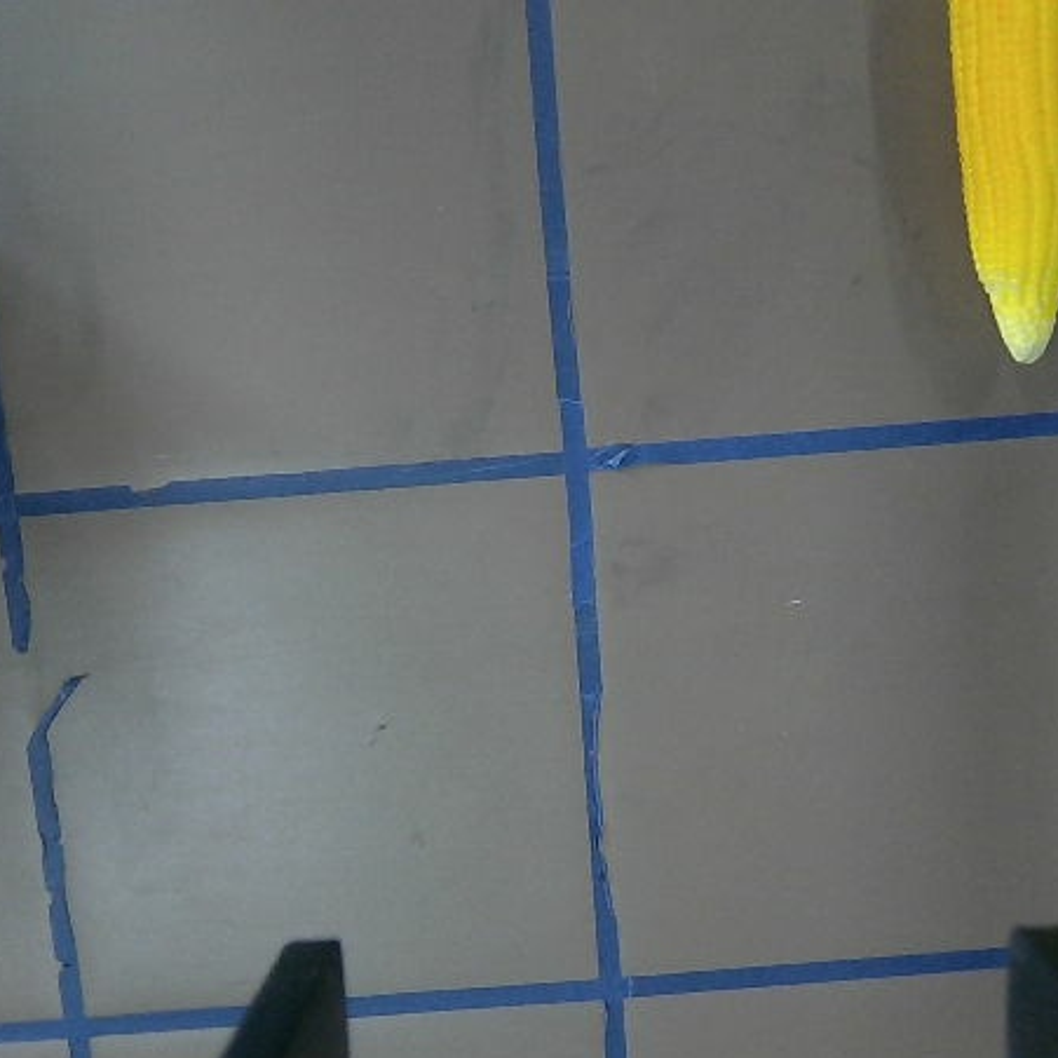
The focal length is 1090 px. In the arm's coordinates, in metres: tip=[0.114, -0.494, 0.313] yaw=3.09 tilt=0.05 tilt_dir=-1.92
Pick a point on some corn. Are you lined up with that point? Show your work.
Corn: at (1019, 52)
Where the gripper would land: (612, 658)
Offset right in the image ≈ 0.154 m
Offset up in the image ≈ 0.231 m
Image right, in the arm's axes = (cos(yaw), sin(yaw)) = (cos(3.09), sin(3.09)) = (-0.999, 0.052)
Image up, in the arm's axes = (-sin(yaw), cos(yaw)) = (-0.052, -0.999)
Move = offset right × image right + offset up × image up = 0.154 × (-0.999, 0.052) + 0.231 × (-0.052, -0.999) = (-0.166, -0.223) m
Goal = tip + move = (0.114, -0.494) + (-0.166, -0.223) = (-0.052, -0.717) m
Length of the move = √((-0.166)² + (-0.223)²) = 0.278 m
Lined up (within 0.02 m)? 0.278 ≥ 0.02, so no
